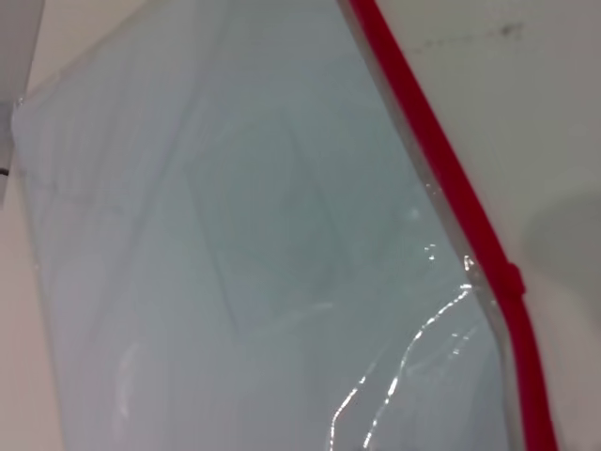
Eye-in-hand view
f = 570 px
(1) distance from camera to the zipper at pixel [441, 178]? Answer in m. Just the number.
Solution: 0.226
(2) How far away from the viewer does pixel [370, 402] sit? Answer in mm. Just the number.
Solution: 220
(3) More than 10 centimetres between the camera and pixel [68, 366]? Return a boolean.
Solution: True
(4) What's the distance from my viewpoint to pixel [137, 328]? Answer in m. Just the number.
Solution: 0.287
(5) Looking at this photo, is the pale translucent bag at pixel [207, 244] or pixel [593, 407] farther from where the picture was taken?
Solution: pale translucent bag at pixel [207, 244]
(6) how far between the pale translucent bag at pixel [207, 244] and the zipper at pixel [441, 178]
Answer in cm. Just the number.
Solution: 11.5
